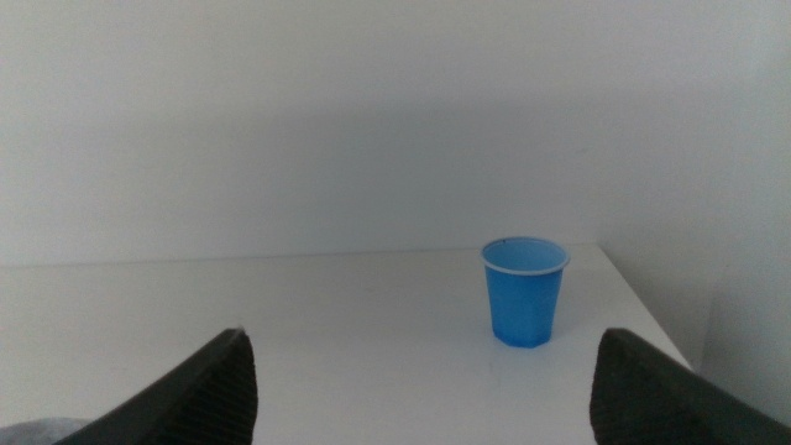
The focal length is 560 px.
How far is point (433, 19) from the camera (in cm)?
56.9
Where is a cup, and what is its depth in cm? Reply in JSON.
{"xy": [525, 260], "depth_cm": 47.8}
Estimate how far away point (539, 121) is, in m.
0.606
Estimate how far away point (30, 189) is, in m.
0.647
